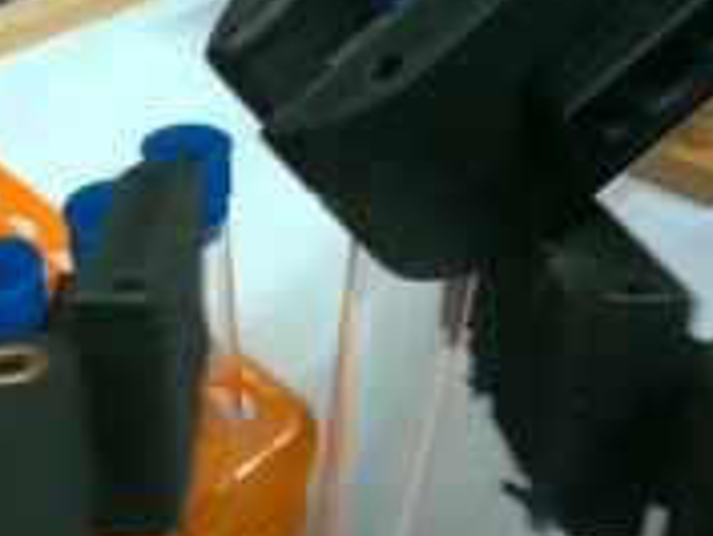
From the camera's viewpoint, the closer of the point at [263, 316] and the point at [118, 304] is the point at [118, 304].
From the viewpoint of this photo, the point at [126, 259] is 7.9cm away.
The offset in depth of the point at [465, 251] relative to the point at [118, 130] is -28.9cm.
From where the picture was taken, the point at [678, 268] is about 31.6cm away.
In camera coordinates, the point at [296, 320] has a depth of 28.8cm.
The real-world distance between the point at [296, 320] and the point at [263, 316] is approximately 1.1cm.
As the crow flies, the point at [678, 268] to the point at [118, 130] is 22.7cm.
